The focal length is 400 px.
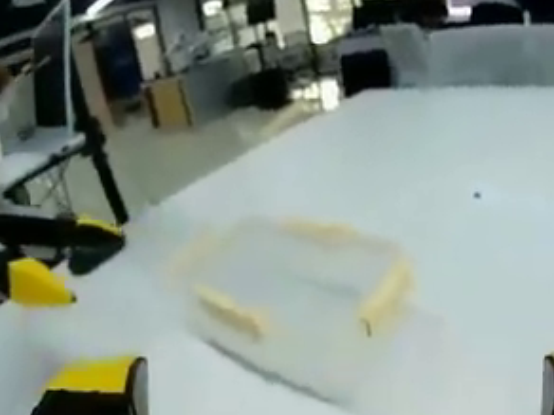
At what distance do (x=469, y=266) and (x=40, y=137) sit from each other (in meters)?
0.791

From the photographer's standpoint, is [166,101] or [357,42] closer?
[357,42]

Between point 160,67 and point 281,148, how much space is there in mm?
5136

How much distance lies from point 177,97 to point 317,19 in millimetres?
2119

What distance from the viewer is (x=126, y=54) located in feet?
16.879

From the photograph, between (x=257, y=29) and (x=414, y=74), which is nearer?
(x=414, y=74)

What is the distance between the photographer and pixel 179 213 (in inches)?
24.93

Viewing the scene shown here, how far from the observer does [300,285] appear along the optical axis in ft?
1.292

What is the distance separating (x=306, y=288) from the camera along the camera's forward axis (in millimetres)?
384

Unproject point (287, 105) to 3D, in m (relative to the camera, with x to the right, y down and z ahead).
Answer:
(0.109, -1.197, 4.613)

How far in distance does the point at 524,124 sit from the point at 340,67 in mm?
3804

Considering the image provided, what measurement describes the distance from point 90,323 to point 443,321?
1.200ft

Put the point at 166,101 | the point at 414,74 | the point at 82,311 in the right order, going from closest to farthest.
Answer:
the point at 82,311 → the point at 414,74 → the point at 166,101

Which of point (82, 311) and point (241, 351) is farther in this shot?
point (82, 311)

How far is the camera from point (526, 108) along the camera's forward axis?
68.7 cm

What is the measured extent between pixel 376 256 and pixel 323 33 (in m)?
5.143

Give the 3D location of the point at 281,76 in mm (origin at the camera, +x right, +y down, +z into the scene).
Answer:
(33, -1570, 4669)

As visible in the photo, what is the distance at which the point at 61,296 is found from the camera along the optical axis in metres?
0.224

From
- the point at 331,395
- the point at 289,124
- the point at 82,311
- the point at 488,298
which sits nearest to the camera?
the point at 331,395

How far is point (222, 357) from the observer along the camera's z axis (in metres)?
0.328

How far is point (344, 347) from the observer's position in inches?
11.97

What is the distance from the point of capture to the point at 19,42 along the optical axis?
440.7cm

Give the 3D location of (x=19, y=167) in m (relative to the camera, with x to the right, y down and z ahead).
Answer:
(-0.461, -0.057, 0.606)
